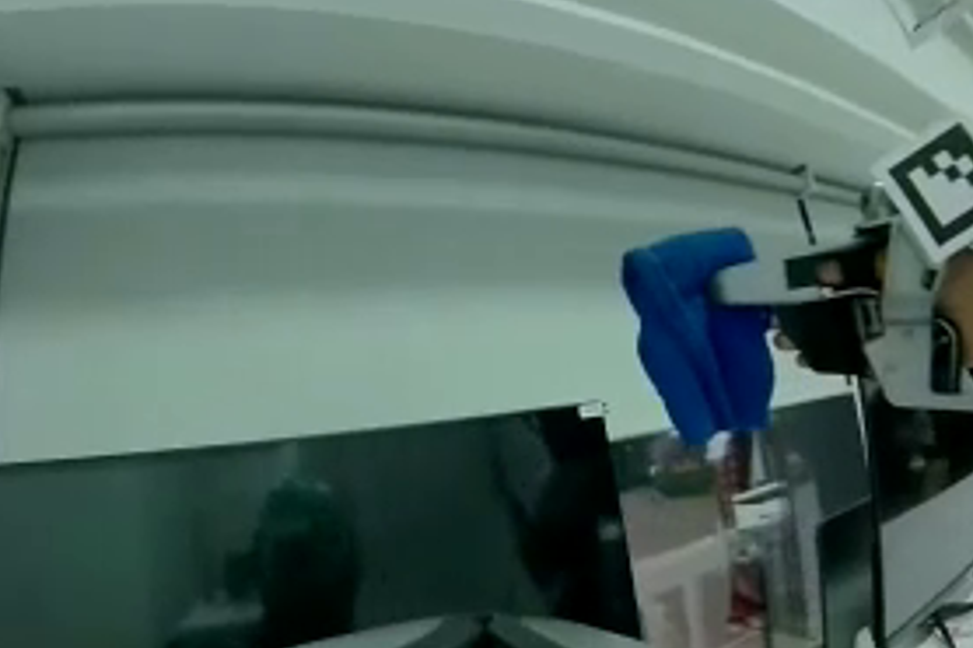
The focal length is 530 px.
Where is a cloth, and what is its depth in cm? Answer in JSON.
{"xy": [694, 327], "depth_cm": 35.0}
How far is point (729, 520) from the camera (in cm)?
97.7
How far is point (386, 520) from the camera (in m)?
0.359
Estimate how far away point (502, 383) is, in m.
0.839
